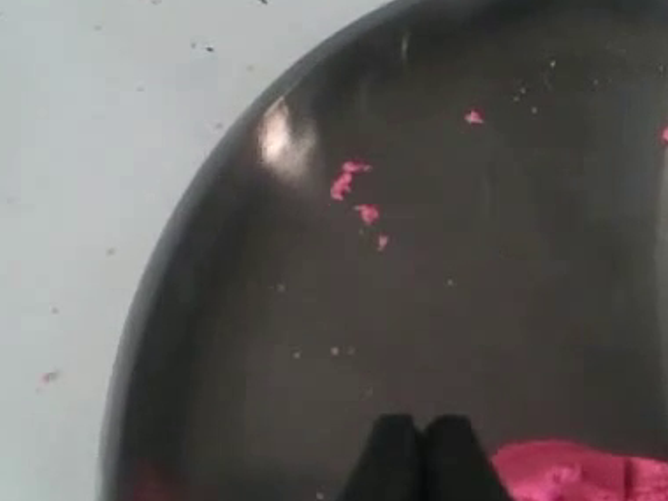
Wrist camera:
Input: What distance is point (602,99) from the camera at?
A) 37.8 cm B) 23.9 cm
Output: B)
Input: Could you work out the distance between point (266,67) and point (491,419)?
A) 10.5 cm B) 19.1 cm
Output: A)
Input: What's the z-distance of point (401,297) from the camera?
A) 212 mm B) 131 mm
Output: A)
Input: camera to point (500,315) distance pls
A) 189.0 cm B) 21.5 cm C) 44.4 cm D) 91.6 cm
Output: B)
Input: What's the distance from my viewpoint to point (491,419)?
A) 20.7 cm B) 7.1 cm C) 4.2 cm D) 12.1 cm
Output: A)
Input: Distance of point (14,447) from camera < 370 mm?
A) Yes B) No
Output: A)
